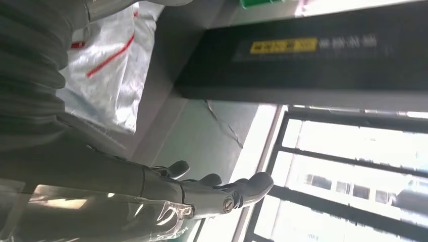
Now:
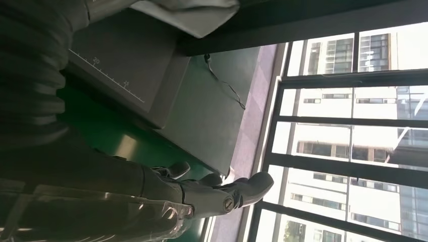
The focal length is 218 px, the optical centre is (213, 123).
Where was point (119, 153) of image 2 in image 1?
hidden
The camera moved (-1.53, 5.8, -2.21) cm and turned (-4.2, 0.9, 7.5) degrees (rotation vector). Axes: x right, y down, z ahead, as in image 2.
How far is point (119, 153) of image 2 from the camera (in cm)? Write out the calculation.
Match in image 1: hidden, so can't triangulate
Depth by eye ≈ 39.5 cm
